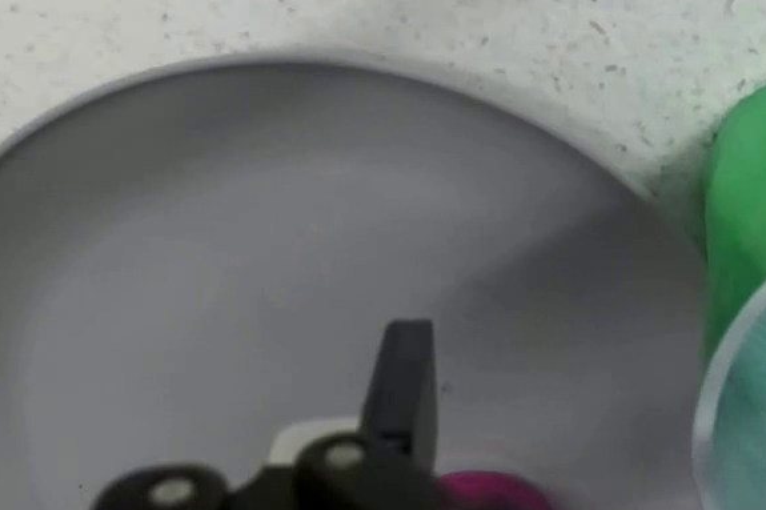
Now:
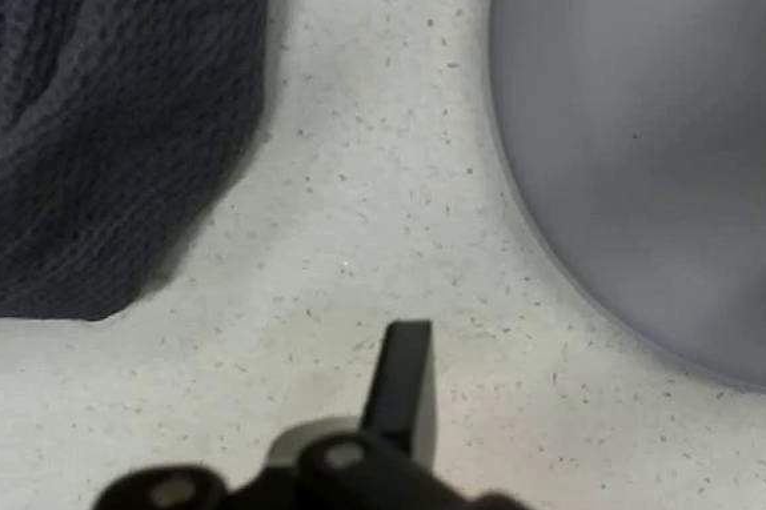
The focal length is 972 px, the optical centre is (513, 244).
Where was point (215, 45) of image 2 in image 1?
out of view
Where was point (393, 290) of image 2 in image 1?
out of view
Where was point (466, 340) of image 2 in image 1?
out of view
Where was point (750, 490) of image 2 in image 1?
out of view
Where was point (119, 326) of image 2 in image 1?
out of view
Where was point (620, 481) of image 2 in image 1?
out of view
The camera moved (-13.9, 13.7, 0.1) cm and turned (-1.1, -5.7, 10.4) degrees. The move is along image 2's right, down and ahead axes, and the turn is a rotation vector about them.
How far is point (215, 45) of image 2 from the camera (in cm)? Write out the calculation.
In image 1: out of view, so can't triangulate
Depth ≈ 28.9 cm
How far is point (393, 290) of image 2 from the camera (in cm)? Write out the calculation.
In image 1: out of view, so can't triangulate
Depth ≈ 36.9 cm
